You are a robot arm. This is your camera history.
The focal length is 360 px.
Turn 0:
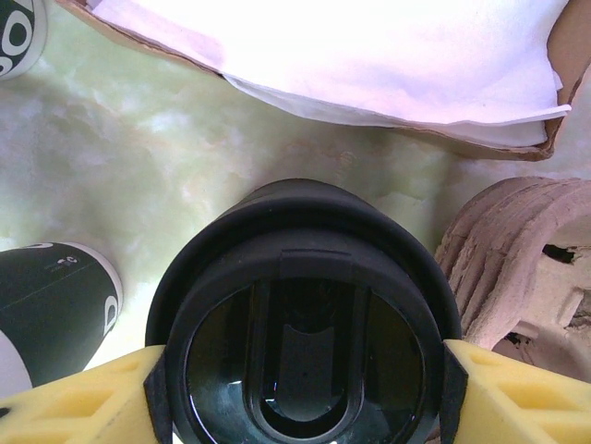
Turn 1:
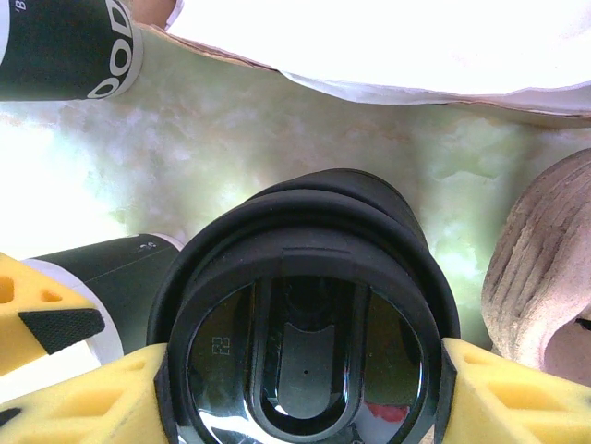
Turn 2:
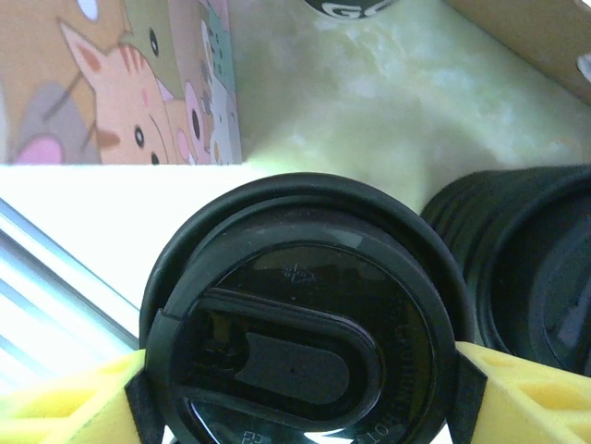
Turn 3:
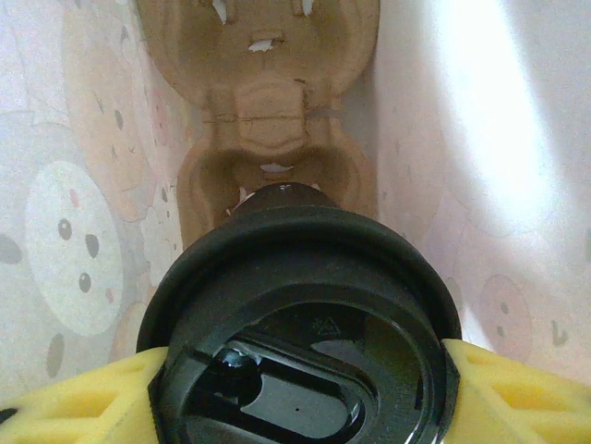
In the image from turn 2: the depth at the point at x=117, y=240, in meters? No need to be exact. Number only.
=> 0.21
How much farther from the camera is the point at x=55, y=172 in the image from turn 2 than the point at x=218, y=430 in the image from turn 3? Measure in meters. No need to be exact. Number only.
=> 0.12
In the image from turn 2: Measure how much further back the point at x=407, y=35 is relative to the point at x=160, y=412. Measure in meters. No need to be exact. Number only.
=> 0.10
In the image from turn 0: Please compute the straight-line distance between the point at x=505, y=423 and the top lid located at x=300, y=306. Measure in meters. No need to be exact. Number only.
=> 0.05
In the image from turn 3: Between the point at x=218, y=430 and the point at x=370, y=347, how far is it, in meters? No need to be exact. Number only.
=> 0.04
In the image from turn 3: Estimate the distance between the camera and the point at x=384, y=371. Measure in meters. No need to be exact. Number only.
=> 0.08
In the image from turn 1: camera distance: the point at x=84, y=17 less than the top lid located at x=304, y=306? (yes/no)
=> no
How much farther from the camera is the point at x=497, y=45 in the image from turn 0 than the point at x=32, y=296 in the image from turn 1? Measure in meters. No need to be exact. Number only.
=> 0.05
